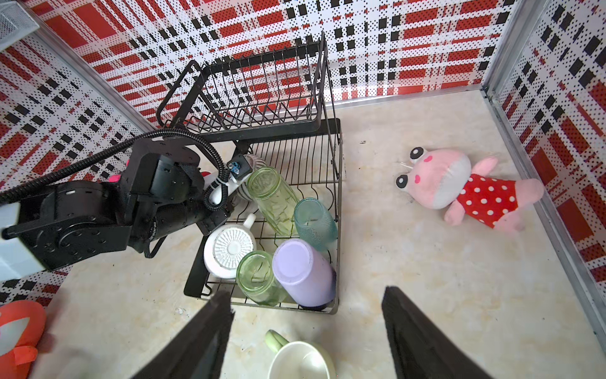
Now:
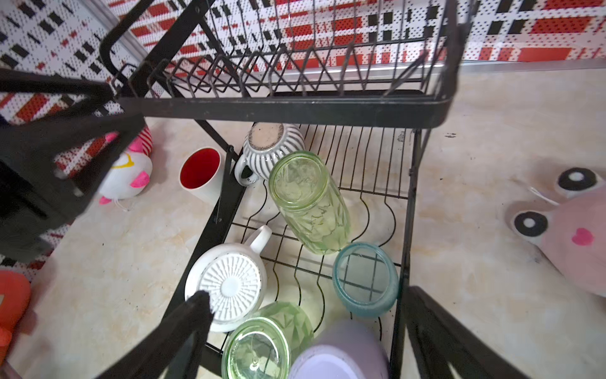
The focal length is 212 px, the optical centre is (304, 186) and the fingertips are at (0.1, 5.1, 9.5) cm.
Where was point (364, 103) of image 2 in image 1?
[288, 124]
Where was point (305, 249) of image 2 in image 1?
[278, 234]
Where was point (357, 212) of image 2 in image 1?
[309, 196]
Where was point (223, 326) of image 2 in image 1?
[232, 271]
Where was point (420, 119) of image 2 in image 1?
[309, 128]
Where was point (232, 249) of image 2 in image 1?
[232, 226]
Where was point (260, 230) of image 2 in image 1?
[247, 216]
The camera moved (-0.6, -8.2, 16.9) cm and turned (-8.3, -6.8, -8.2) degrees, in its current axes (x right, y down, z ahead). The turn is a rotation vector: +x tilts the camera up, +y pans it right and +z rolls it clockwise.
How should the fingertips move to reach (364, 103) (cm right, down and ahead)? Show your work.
In image 1: (288, 124)
Lens distortion: small
Without the rotation = (288, 124) rotated by (8.3, 6.8, 8.2) degrees = (325, 89)
Parallax in x = 325 - 364 = -39 px
Pixels from centre = 325 - 304 = 21 px
Depth = (focal length * move right - pixels from centre * move ahead) / parallax = (212 * (-0.6) - 21 * 16.9) / (-39) = (-127.2 - 354.9) / (-39) = -482.1 / (-39) = 12.4 cm
Right of the camera: about 3.5 cm
Down from the camera: about -4.5 cm
Offset = (right, down, depth) - fingertips = (3.5, -4.5, 12.4) - (0.1, 5.1, 9.5) = (3.4, -9.6, 2.9) cm
Between the fingers? no
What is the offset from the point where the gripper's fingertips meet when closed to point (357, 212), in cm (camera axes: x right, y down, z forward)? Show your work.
In image 1: (309, 196)
Lens distortion: small
Without the rotation = (309, 196) rotated by (8.3, 6.8, 8.2) degrees = (335, 168)
Parallax in y = 168 - 212 = -44 px
Pixels from centre = 168 - 186 = -18 px
Depth = (focal length * move down - pixels from centre * move ahead) / parallax = (212 * (-8.2) - (-18) * 16.9) / (-44) = (-1738.4 - (-304.2)) / (-44) = -1434.2 / (-44) = 32.6 cm
Right of the camera: about 8.1 cm
Down from the camera: about 3.7 cm
Offset = (right, down, depth) - fingertips = (8.1, 3.7, 32.6) - (0.1, 5.1, 9.5) = (8.0, -1.4, 23.1) cm
Between the fingers? no
